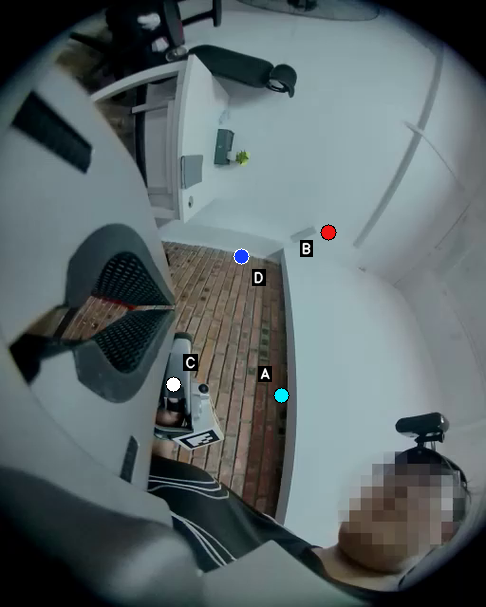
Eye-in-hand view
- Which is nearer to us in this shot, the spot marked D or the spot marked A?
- the spot marked A
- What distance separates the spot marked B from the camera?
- 43.0 inches
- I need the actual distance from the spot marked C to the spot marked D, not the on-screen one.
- 46.3 inches
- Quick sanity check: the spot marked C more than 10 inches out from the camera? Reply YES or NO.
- NO
